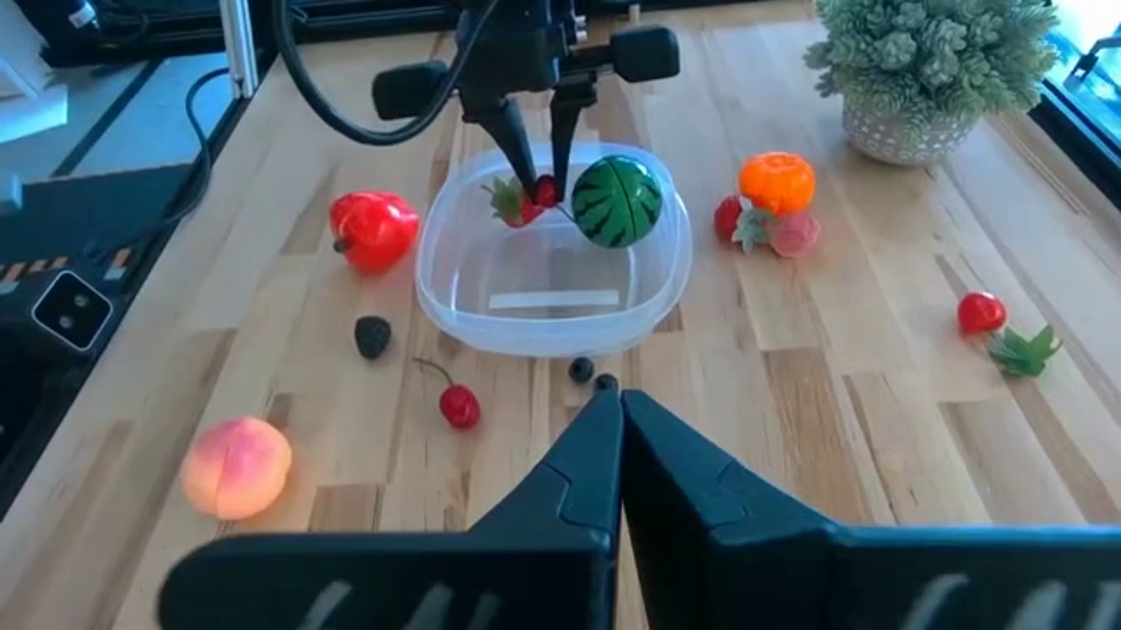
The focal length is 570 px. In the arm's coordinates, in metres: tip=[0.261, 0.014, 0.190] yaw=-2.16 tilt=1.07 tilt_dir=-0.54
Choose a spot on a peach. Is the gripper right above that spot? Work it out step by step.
Peach: at (235, 464)
Going straight down, the gripper lands: below the picture
Gap right in the picture ≈ -0.201 m
Gap up in the picture ≈ 0.075 m
Picture right, in the arm's axes = (cos(yaw), sin(yaw)) = (cos(-2.16), sin(-2.16)) = (-0.556, -0.831)
Picture up, in the arm's axes = (-sin(yaw), cos(yaw)) = (0.831, -0.556)
Move = gap right · picture right + gap up · picture up = -0.201 · (-0.556, -0.831) + 0.075 · (0.831, -0.556) = (0.174, 0.125) m
New position = tip + move = (0.261, 0.014) + (0.174, 0.125) = (0.435, 0.139) m
Distance to move = √(0.174² + 0.125²) = 0.214 m
Lined up (within 0.02 m)? 0.214 ≥ 0.02, so no
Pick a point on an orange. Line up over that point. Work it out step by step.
Orange: at (776, 184)
Going straight down, the gripper lands: below the picture
Gap right in the picture ≈ 0.119 m
Gap up in the picture ≈ 0.276 m
Picture right, in the arm's axes = (cos(yaw), sin(yaw)) = (cos(-2.16), sin(-2.16)) = (-0.556, -0.831)
Picture up, in the arm's axes = (-sin(yaw), cos(yaw)) = (0.831, -0.556)
Move = gap right · picture right + gap up · picture up = 0.119 · (-0.556, -0.831) + 0.276 · (0.831, -0.556) = (0.163, -0.252) m
New position = tip + move = (0.261, 0.014) + (0.163, -0.252) = (0.424, -0.238) m
Distance to move = √(0.163² + (-0.252)²) = 0.300 m
Lined up before the move (within 0.02 m)? 0.300 ≥ 0.02, so no
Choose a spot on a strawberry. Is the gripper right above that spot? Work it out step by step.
Strawberry: at (733, 221)
Going straight down, the gripper lands: below the picture
Gap right in the picture ≈ 0.088 m
Gap up in the picture ≈ 0.262 m
Picture right, in the arm's axes = (cos(yaw), sin(yaw)) = (cos(-2.16), sin(-2.16)) = (-0.556, -0.831)
Picture up, in the arm's axes = (-sin(yaw), cos(yaw)) = (0.831, -0.556)
Move = gap right · picture right + gap up · picture up = 0.088 · (-0.556, -0.831) + 0.262 · (0.831, -0.556) = (0.169, -0.219) m
New position = tip + move = (0.261, 0.014) + (0.169, -0.219) = (0.430, -0.205) m
Distance to move = √(0.169² + (-0.219)²) = 0.277 m
Lined up (within 0.02 m)? 0.277 ≥ 0.02, so no
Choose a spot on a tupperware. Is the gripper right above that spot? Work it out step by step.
Tupperware: at (547, 307)
Going straight down, the gripper lands: below the picture
Gap right in the picture ≈ -0.046 m
Gap up in the picture ≈ 0.204 m
Picture right, in the arm's axes = (cos(yaw), sin(yaw)) = (cos(-2.16), sin(-2.16)) = (-0.556, -0.831)
Picture up, in the arm's axes = (-sin(yaw), cos(yaw)) = (0.831, -0.556)
Move = gap right · picture right + gap up · picture up = -0.046 · (-0.556, -0.831) + 0.204 · (0.831, -0.556) = (0.195, -0.075) m
New position = tip + move = (0.261, 0.014) + (0.195, -0.075) = (0.456, -0.061) m
Distance to move = √(0.195² + (-0.075)²) = 0.209 m
Lined up (within 0.02 m)? 0.209 ≥ 0.02, so no
